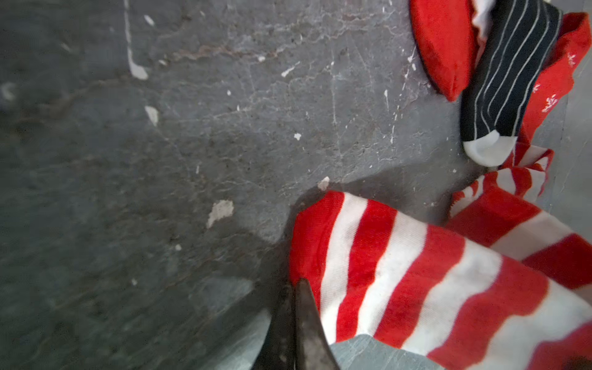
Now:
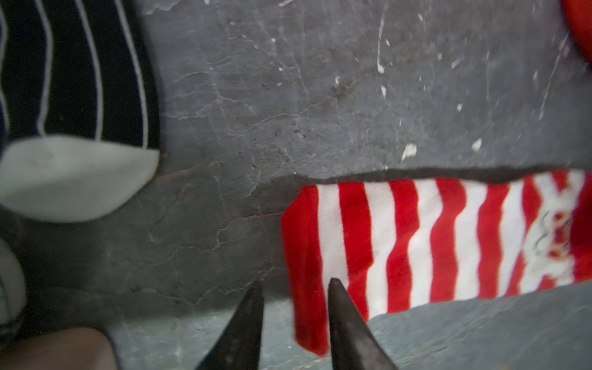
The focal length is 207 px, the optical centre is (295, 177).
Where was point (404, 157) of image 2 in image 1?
[215, 221]
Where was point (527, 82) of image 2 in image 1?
[377, 101]
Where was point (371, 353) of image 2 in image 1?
on the gripper
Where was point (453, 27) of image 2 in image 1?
[281, 15]
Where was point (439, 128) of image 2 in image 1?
[271, 168]
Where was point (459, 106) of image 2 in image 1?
[297, 135]
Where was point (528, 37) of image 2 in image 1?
[378, 45]
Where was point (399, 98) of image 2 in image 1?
[193, 127]
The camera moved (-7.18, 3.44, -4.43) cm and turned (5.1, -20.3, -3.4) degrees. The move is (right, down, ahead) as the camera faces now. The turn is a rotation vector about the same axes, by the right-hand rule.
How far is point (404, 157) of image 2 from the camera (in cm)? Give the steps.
Match in image 1: (215, 221)
Lens distortion: small
With the camera's turn undone = (215, 221) rotated by (-5.1, 20.3, 3.4) degrees = (288, 234)
Shift in x = 288 - 404 = -116 px
Pixels from centre = 288 - 295 = -7 px
Depth = (focal length * move right - pixels from centre * move ahead) / shift = (207 * (-7.18) - (-7) * (-4.43)) / (-116) = (-1486.26 - 31.01) / (-116) = -1517.27 / (-116) = 13.1 cm
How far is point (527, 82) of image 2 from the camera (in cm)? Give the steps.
Match in image 1: (377, 101)
Lens distortion: small, but non-square pixels can throw off triangulation
Depth by eye ≈ 14.4 cm
